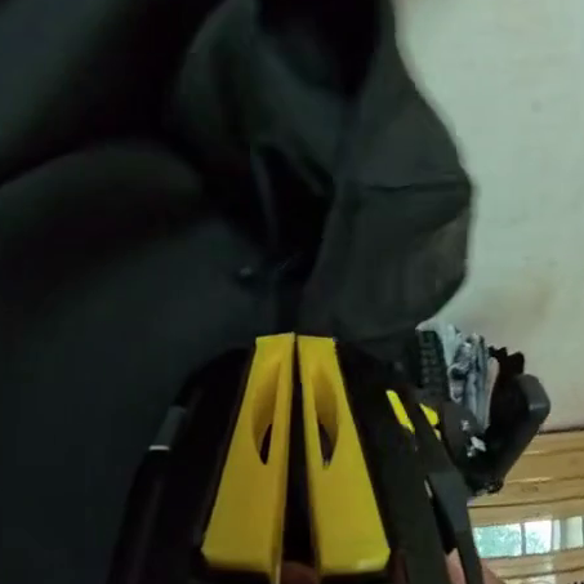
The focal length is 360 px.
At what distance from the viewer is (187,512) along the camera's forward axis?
6.2cm

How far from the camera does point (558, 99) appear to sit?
0.562 m

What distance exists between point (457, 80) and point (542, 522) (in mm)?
2428

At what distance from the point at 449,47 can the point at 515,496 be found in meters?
2.296

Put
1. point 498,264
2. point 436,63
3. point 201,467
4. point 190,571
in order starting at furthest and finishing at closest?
point 498,264 → point 436,63 → point 201,467 → point 190,571

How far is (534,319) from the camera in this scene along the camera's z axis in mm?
1087

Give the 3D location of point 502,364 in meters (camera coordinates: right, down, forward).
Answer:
(0.629, 0.197, 0.964)

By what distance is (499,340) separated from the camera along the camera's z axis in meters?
1.197

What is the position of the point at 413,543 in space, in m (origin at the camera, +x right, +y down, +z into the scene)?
(0.023, 0.047, 0.056)

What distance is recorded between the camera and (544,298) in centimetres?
100.4

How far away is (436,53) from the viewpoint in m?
0.563

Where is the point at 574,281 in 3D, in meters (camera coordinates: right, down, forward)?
(0.863, -0.064, 0.924)

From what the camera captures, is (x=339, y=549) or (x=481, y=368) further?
(x=481, y=368)

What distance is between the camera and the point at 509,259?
90.9 cm

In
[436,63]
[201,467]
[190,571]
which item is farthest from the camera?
[436,63]

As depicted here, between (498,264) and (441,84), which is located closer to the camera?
(441,84)

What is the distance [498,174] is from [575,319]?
714 millimetres

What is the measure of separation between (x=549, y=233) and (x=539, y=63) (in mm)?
460

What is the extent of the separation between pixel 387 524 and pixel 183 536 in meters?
0.040

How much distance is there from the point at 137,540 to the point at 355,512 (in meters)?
0.044

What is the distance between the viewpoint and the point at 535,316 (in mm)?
1076

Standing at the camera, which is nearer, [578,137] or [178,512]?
[178,512]

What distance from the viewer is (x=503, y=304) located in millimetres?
1052
